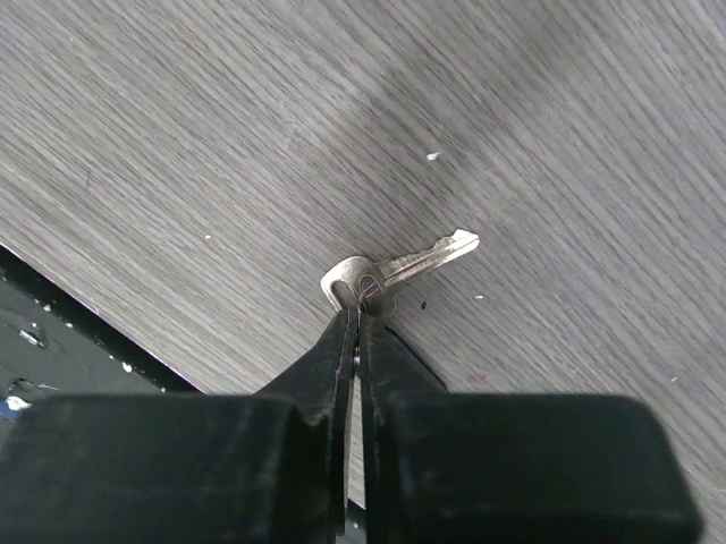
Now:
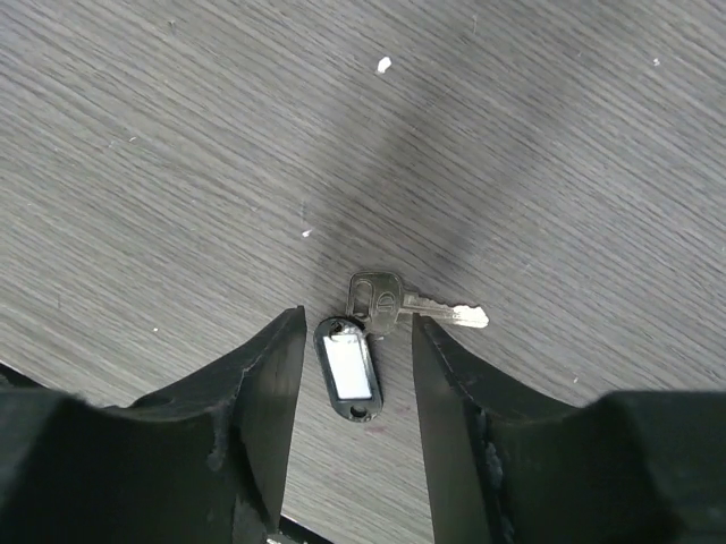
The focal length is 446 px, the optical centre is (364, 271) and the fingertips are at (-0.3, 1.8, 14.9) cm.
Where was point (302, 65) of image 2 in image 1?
out of view
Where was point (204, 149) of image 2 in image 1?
[334, 16]
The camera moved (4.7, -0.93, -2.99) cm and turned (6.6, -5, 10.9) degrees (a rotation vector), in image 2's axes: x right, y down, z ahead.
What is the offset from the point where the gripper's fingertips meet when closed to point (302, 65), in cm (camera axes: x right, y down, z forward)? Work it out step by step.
Match in image 1: out of view, so can't triangulate
Estimated depth ≈ 14.3 cm
Right of the camera = (x - centre x) * depth / focal length = (302 - 364) * 14.3 / 446 = -2.0 cm
Down from the camera = (y - centre y) * depth / focal length = (65 - 271) * 14.3 / 446 = -6.6 cm
From the fingertips = (right, down, depth) - fingertips = (-2.0, -6.6, 14.3) - (-0.3, 1.8, 14.9) = (-1.7, -8.4, -0.6) cm
If I closed now, would that point be between the fingertips? no
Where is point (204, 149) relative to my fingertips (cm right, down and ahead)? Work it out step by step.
Match in image 1: (334, 16)
Lens distortion: small
Corrected for the turn = (334, 16) rotated by (-6.6, 5, -10.9) degrees = (333, 87)
Parallax in x = 333 - 204 = 129 px
Pixels from centre = 333 - 364 = -31 px
Depth = (focal length * move right - pixels from centre * move ahead) / parallax = (446 * 4.7 - (-31) * (-2.99)) / 129 = (2096.2 - 92.69) / 129 = 2003.51 / 129 = 15.5 cm
Right of the camera = (x - centre x) * depth / focal length = (204 - 364) * 15.5 / 446 = -5.6 cm
Down from the camera = (y - centre y) * depth / focal length = (149 - 271) * 15.5 / 446 = -4.2 cm
From the fingertips = (right, down, depth) - fingertips = (-5.6, -4.2, 15.5) - (-0.3, 1.8, 14.9) = (-5.3, -6.0, 0.6) cm
If I closed now, would that point be between the fingertips? no
